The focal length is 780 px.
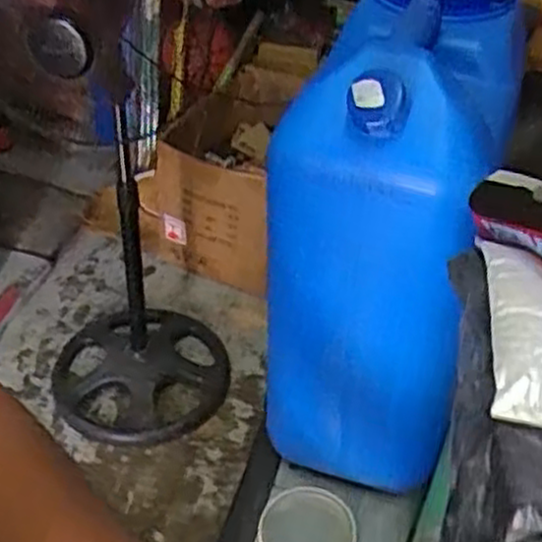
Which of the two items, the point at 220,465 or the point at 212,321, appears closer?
the point at 220,465

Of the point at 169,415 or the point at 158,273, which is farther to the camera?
the point at 158,273

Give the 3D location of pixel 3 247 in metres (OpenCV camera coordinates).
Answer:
(-0.768, -0.069, 2.267)

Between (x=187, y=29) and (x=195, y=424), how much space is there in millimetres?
1359

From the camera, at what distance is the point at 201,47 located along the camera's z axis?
2.63 m

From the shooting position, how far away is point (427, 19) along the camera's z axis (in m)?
0.63

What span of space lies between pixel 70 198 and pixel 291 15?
3.126 feet

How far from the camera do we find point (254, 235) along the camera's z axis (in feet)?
6.63

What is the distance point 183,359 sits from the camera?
1.96 meters

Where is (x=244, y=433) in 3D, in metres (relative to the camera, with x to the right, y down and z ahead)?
(-0.060, 0.368, 1.795)

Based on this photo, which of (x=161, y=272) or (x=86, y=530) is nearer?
(x=86, y=530)

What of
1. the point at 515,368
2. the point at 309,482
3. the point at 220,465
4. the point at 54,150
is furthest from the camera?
the point at 54,150

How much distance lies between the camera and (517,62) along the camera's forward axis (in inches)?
24.95

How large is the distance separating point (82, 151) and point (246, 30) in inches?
26.98

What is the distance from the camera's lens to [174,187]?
85.02 inches

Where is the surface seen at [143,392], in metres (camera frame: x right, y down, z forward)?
(-0.307, 0.292, 1.900)

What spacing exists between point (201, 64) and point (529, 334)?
2582 millimetres

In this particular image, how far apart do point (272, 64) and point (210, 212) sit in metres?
0.56

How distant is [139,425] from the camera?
185.2 centimetres

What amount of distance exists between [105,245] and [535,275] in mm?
2052

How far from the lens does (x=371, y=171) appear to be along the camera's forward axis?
54.0 centimetres

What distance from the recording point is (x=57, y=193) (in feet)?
8.01

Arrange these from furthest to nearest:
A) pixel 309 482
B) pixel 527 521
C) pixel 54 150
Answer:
pixel 54 150
pixel 309 482
pixel 527 521
